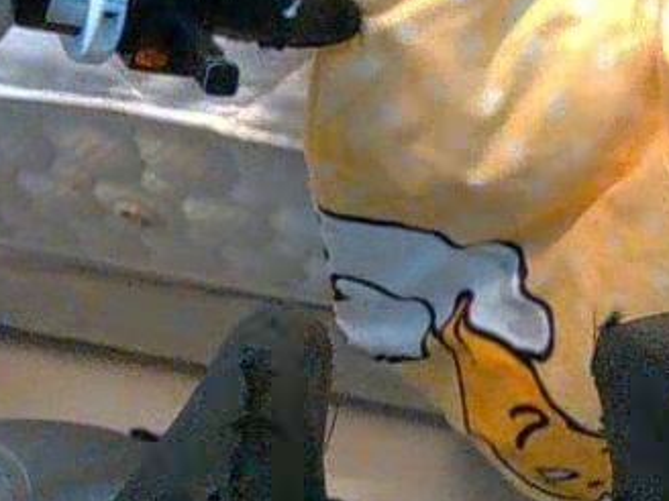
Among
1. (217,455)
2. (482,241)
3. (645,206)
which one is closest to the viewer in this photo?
(217,455)

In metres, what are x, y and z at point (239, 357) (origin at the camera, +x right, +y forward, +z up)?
(-0.010, 0.085, -0.011)

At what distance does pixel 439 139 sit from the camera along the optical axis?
15.07 inches

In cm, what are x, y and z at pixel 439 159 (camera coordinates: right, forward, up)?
(5.0, 39.1, 4.3)

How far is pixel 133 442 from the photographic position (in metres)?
0.49

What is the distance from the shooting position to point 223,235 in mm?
577

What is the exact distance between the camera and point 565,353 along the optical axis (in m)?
0.40

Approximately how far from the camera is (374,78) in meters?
0.38

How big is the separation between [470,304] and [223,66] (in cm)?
22.4

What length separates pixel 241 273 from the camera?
628 mm

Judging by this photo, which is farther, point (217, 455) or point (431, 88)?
point (431, 88)

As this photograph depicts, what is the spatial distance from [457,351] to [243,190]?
16.3 cm

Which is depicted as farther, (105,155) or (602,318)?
(105,155)

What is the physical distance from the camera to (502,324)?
0.44 meters

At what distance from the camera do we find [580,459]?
1.435 ft

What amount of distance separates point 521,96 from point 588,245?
0.249 ft

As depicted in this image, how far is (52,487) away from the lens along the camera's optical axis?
15.22 inches

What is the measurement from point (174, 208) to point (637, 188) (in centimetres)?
33.0

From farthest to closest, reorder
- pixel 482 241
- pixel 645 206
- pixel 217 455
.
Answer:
pixel 482 241 > pixel 645 206 > pixel 217 455

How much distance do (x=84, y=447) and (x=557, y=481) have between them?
0.26 meters

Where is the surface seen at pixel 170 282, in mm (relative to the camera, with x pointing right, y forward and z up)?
(-135, 694, -26)

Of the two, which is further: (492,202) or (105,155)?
(105,155)

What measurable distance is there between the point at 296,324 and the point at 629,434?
0.131 ft
